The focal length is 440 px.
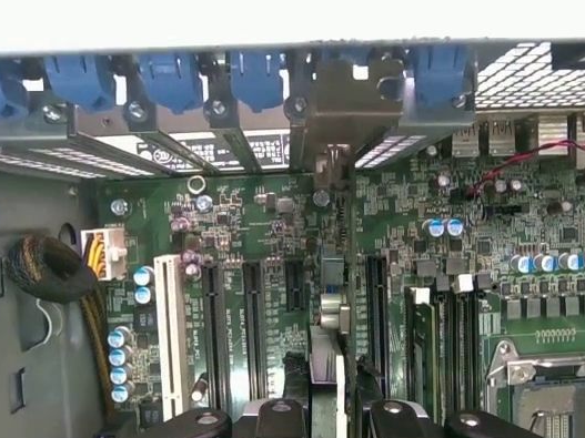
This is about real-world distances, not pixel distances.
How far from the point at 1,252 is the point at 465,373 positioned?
8.42 inches

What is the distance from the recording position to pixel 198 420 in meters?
0.097

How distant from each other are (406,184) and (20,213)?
0.170m

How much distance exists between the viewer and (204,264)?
0.706ft

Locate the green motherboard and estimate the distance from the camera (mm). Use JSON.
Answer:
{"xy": [487, 200], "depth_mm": 220}

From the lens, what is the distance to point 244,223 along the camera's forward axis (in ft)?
0.723

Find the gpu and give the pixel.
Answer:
(331, 349)

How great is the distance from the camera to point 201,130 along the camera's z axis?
11.9 centimetres

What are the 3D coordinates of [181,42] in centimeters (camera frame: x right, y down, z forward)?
(-1.7, -2.7, 6.9)

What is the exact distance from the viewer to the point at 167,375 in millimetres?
207

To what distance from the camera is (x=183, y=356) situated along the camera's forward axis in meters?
0.214

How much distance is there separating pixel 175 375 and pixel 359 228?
4.51 inches

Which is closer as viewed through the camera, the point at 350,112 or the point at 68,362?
the point at 350,112

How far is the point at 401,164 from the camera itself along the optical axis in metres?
0.221

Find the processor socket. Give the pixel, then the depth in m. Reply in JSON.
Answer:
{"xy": [560, 383], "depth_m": 0.219}

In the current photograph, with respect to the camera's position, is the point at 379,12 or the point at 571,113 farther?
the point at 571,113

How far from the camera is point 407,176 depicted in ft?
0.725

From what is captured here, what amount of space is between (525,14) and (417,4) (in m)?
0.018

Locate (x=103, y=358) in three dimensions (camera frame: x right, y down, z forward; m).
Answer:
(-0.093, 0.069, 0.215)

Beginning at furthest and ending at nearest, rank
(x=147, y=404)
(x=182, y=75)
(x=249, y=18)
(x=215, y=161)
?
(x=147, y=404) → (x=215, y=161) → (x=182, y=75) → (x=249, y=18)
